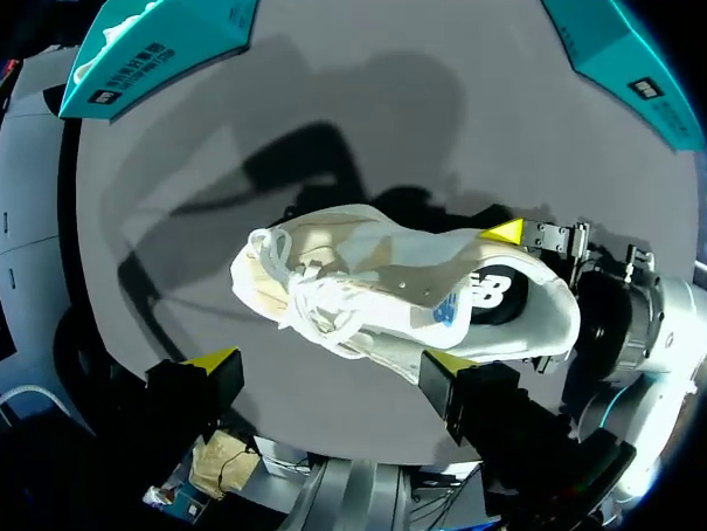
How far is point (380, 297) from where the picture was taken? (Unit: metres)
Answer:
Somewhere near 0.142 metres.
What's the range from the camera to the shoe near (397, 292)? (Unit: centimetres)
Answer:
Looks like 13.5 centimetres.
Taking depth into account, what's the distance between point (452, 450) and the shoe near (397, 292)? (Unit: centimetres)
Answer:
That's roughly 35.7 centimetres.
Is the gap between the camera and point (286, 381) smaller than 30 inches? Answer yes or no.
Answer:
Yes
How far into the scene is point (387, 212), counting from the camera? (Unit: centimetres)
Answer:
Roughly 22.4 centimetres from the viewpoint.
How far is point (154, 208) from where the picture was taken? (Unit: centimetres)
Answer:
Approximately 26.8 centimetres.
